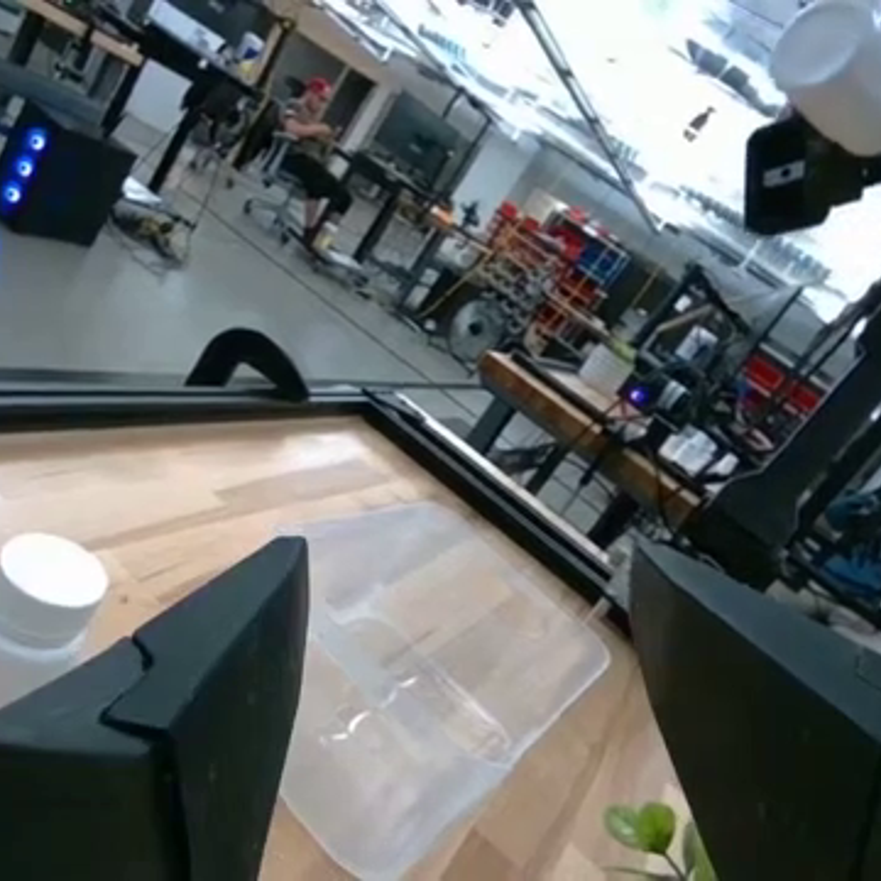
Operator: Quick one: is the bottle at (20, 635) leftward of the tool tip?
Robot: yes
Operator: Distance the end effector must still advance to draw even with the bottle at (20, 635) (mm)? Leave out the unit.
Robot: 118
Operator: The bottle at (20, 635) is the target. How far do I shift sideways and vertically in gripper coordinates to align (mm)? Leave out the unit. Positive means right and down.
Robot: [-134, 86]
